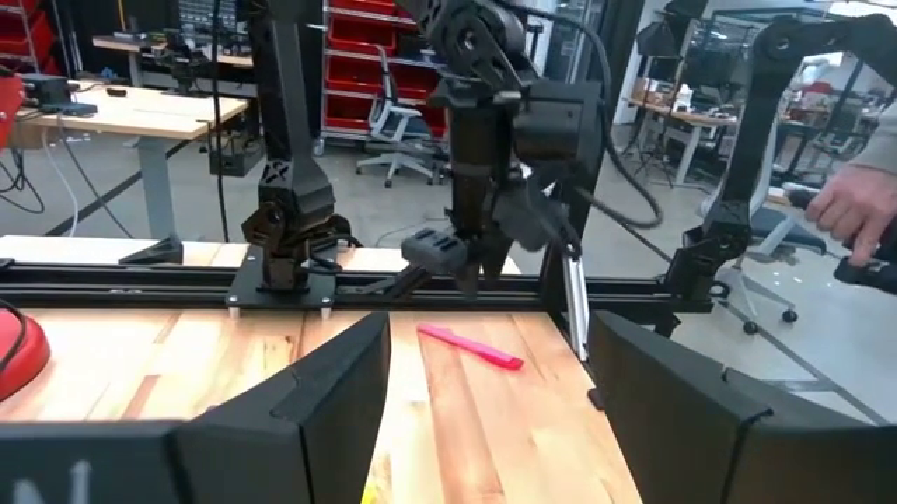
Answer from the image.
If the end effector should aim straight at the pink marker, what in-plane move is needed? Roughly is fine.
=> 5 centimetres to the right / 24 centimetres down
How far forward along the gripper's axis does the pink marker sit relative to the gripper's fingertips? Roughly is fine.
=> approx. 36 centimetres
